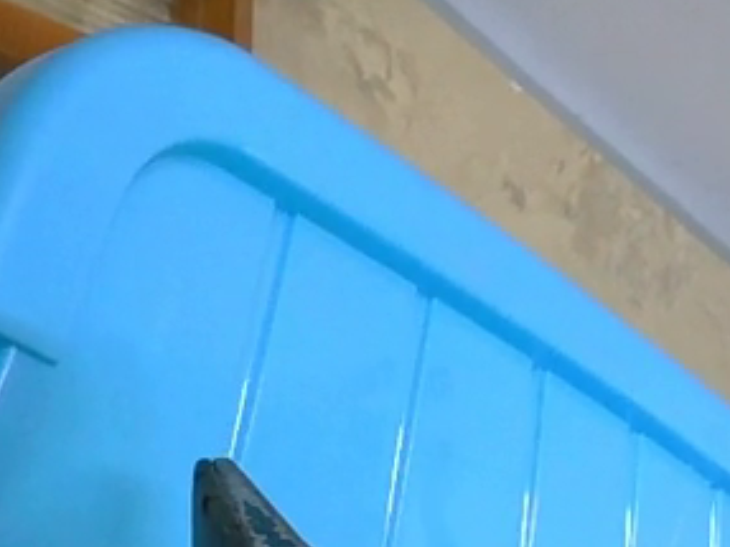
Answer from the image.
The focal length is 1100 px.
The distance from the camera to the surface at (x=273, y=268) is 20.4 centimetres.
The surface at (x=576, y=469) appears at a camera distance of 26.5 centimetres.
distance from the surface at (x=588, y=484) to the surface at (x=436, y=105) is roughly 36.1 centimetres
